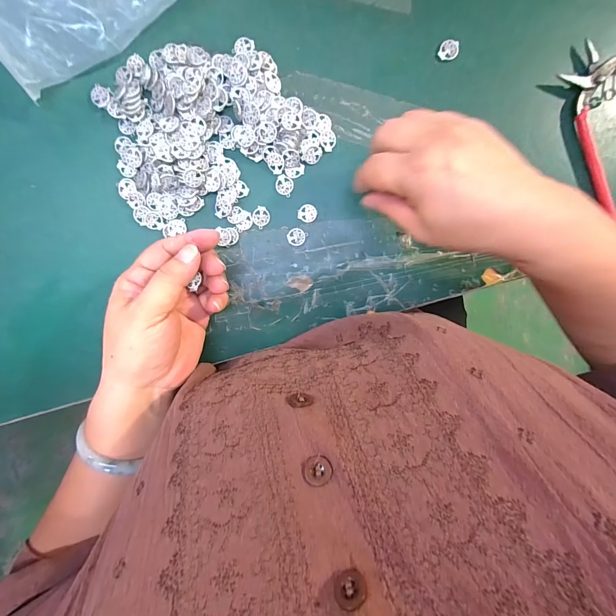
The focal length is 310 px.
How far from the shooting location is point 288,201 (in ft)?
0.862

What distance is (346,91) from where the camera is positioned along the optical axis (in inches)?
10.03

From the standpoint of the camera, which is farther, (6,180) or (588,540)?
(6,180)

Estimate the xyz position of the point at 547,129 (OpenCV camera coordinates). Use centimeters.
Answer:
(20.0, -15.1, 26.5)

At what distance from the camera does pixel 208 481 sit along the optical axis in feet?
0.489

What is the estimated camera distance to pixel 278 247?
0.267 meters

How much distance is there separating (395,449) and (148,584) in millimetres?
118

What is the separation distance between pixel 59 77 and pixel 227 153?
0.142 meters

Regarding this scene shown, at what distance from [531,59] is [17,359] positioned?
511 mm

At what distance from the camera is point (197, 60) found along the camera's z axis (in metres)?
0.238

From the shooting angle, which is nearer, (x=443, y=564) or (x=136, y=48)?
(x=443, y=564)

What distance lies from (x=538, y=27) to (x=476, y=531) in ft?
1.187

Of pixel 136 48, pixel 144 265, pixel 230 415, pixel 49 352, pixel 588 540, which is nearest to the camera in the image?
pixel 588 540

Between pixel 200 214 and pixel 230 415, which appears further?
pixel 200 214

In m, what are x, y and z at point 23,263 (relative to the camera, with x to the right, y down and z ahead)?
(-0.251, -0.040, 0.261)

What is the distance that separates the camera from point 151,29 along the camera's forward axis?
0.790 ft

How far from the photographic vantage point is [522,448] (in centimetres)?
14.0

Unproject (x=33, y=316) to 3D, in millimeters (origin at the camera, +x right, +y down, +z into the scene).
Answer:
(-247, 7, 268)

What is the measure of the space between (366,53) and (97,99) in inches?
8.83

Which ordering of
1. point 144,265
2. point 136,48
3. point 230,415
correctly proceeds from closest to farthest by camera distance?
point 230,415 < point 144,265 < point 136,48

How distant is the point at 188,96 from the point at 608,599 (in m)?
0.344

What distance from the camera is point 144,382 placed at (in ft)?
0.666

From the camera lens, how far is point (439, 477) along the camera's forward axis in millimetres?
140
